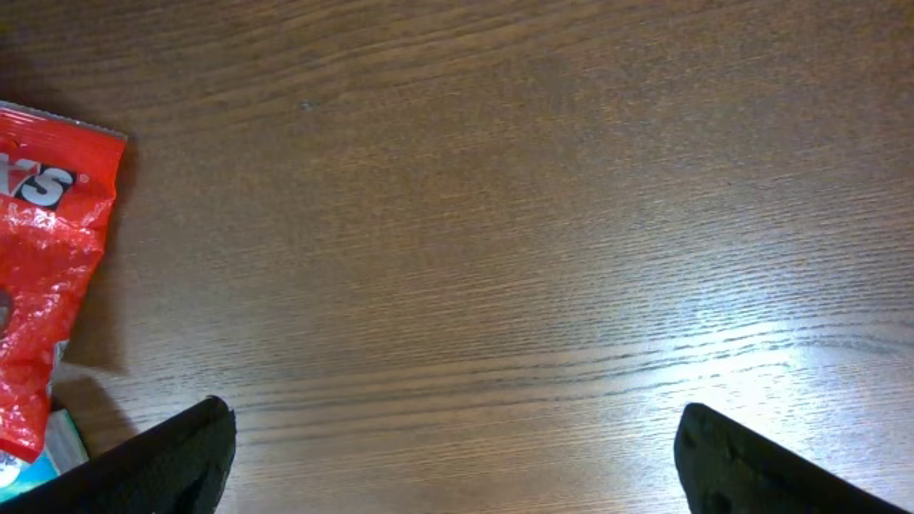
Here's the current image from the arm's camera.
Query: how do i move the hand so it points straight at the red snack packet, left/right and up/down
[A] right by 17 centimetres / down by 3 centimetres
[B] left by 17 centimetres / down by 3 centimetres
[C] left by 17 centimetres / up by 3 centimetres
[D] right by 17 centimetres / up by 3 centimetres
Result: C
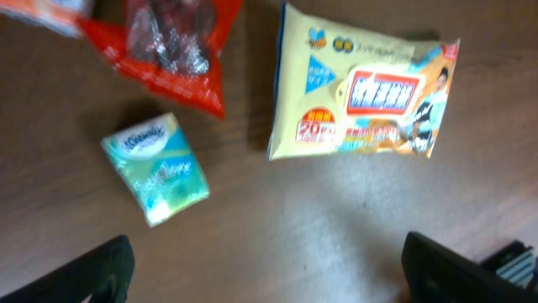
Query: how do i move the hand so it points straight at the red snack packet, left/right and up/down
[A] right by 5 centimetres / up by 3 centimetres
[B] right by 5 centimetres / down by 3 centimetres
[C] left by 5 centimetres / up by 3 centimetres
[D] left by 5 centimetres / down by 3 centimetres
Result: C
